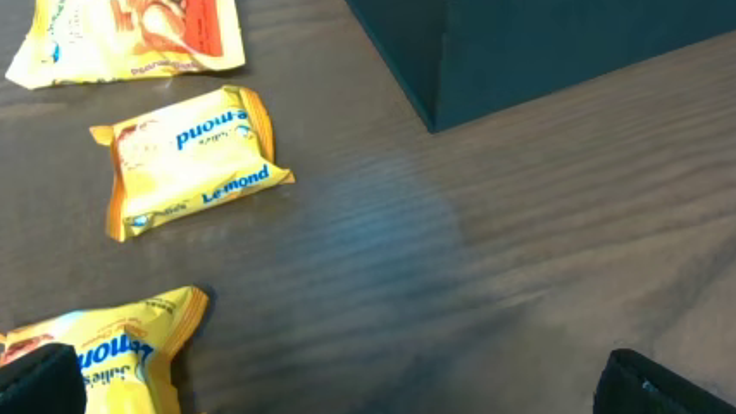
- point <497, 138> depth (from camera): 26.1 centimeters
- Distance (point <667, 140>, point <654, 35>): 5.2 centimeters
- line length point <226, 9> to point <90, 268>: 14.1 centimeters
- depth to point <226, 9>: 27.5 centimeters
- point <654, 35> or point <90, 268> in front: point <90, 268>
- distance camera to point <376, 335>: 21.2 centimeters
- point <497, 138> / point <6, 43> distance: 28.5 centimeters
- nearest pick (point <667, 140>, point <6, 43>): point <667, 140>
